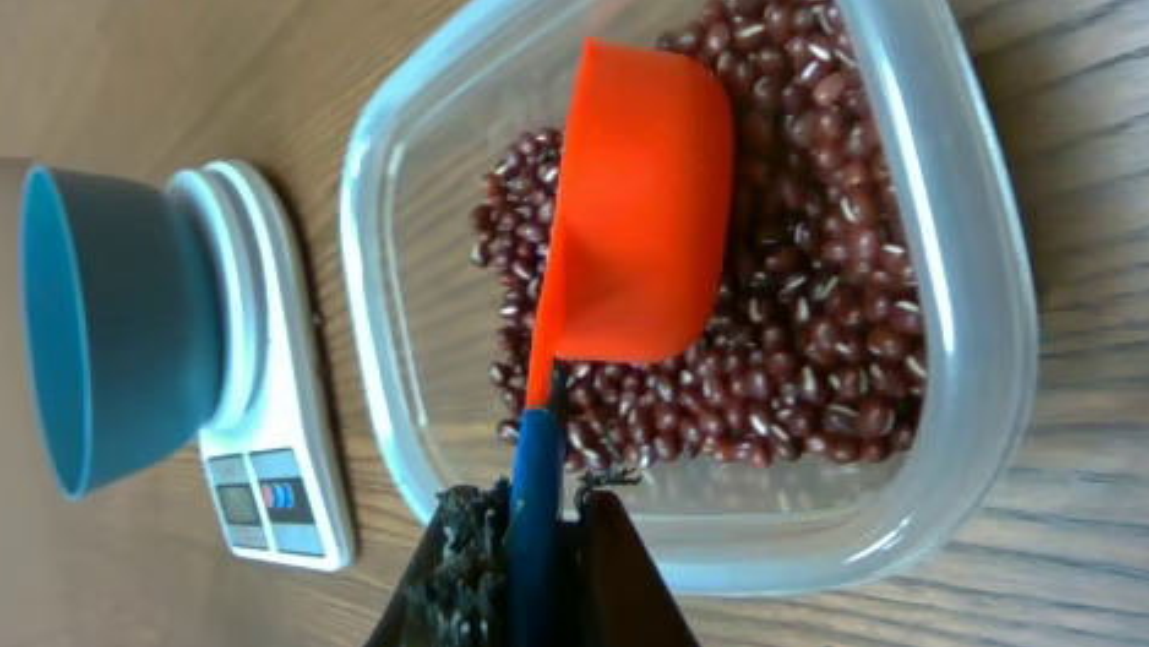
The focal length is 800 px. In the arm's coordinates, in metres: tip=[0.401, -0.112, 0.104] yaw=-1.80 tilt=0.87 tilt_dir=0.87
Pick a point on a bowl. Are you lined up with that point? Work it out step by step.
Bowl: at (807, 525)
Spot straight below the gripper: (843, 416)
Offset right in the image ~ 0.008 m (as if seen from straight overhead; perspective puts the point's pixel left of the landing spot)
Offset up in the image ~ -0.011 m
Image right, in the arm's axes = (cos(yaw), sin(yaw)) = (cos(-1.80), sin(-1.80)) = (-0.227, -0.974)
Image up, in the arm's axes = (-sin(yaw), cos(yaw)) = (0.974, -0.227)
Move = offset right * image right + offset up * image up = 0.008 * (-0.227, -0.974) + (-0.011) * (0.974, -0.227) = (-0.013, -0.005) m
Goal = tip + move = (0.401, -0.112) + (-0.013, -0.005) = (0.388, -0.117) m
Distance to move = sqrt((-0.013)**2 + (-0.005)**2) = 0.014 m
Lined up (within 0.02 m)? 0.014 < 0.02, so yes
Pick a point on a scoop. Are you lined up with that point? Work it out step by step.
Scoop: at (645, 182)
Spot straight below the gripper: (843, 416)
Offset right in the image ~ -0.023 m
Offset up in the image ~ 0.042 m
Image right, in the arm's axes = (cos(yaw), sin(yaw)) = (cos(-1.80), sin(-1.80)) = (-0.227, -0.974)
Image up, in the arm's axes = (-sin(yaw), cos(yaw)) = (0.974, -0.227)
Move = offset right * image right + offset up * image up = -0.023 * (-0.227, -0.974) + 0.042 * (0.974, -0.227) = (0.046, 0.013) m
Goal = tip + move = (0.401, -0.112) + (0.046, 0.013) = (0.447, -0.099) m
Distance to move = sqrt(0.046**2 + 0.013**2) = 0.048 m
Lined up (within 0.02 m)? 0.048 >= 0.02, so no
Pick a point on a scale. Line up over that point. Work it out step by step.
Scale: at (268, 452)
Spot straight below the gripper: (843, 416)
Offset right in the image ~ -0.325 m
Offset up in the image ~ -0.097 m
Image right, in the arm's axes = (cos(yaw), sin(yaw)) = (cos(-1.80), sin(-1.80)) = (-0.227, -0.974)
Image up, in the arm's axes = (-sin(yaw), cos(yaw)) = (0.974, -0.227)
Move = offset right * image right + offset up * image up = -0.325 * (-0.227, -0.974) + (-0.097) * (0.974, -0.227) = (-0.021, 0.339) m
Goal = tip + move = (0.401, -0.112) + (-0.021, 0.339) = (0.380, 0.227) m
Distance to move = sqrt((-0.021)**2 + 0.339**2) = 0.340 m
Lined up before moving (within 0.02 m)? 0.340 >= 0.02, so no
